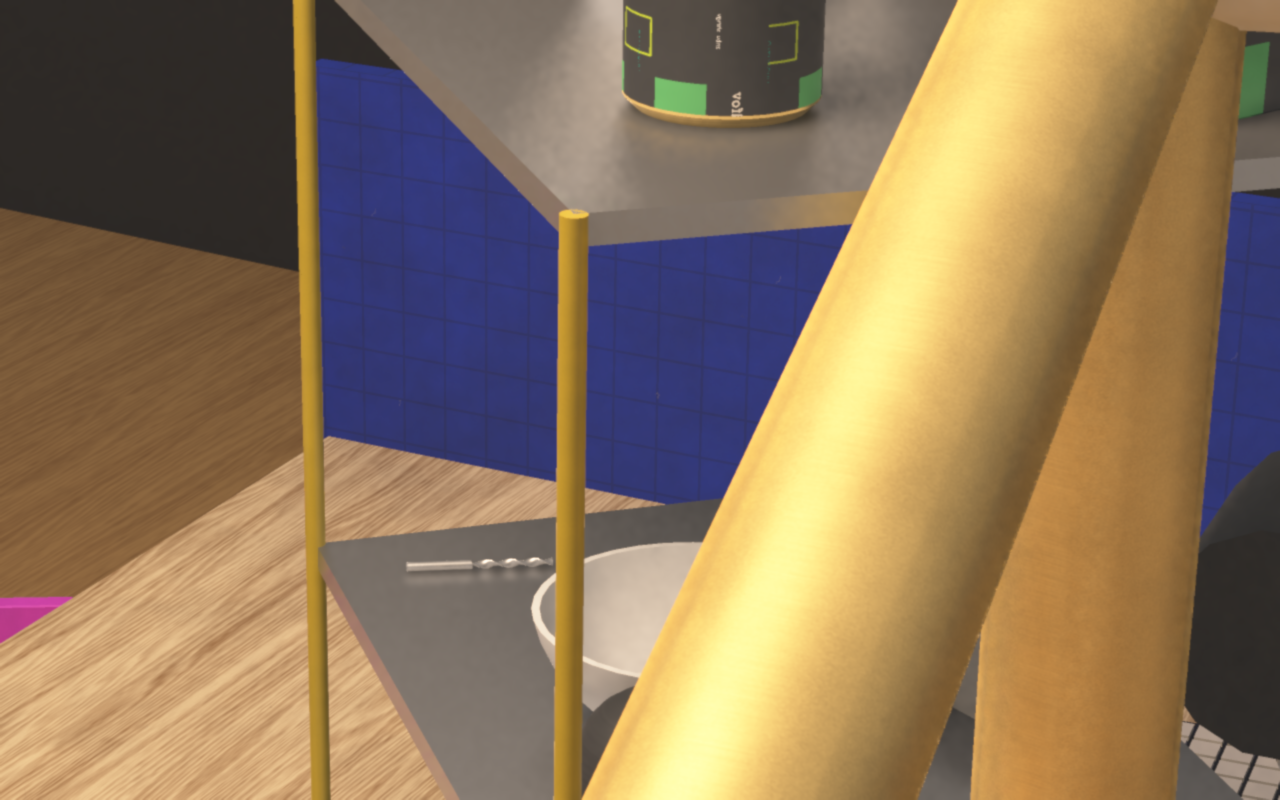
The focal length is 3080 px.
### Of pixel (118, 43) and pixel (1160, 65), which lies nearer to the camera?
Pixel (1160, 65) is nearer the lens.

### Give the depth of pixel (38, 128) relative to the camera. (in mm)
About 4922mm from the camera.

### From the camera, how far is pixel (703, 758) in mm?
Looks like 585mm.

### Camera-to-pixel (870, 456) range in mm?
The camera is 639mm from pixel (870, 456).

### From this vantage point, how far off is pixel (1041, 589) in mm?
I'd estimate 889mm.

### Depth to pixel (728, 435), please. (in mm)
It's 2036mm away.

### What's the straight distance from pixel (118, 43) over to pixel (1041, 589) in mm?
The distance is about 4050mm.

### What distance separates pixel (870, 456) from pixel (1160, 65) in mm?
Somewhere around 164mm.

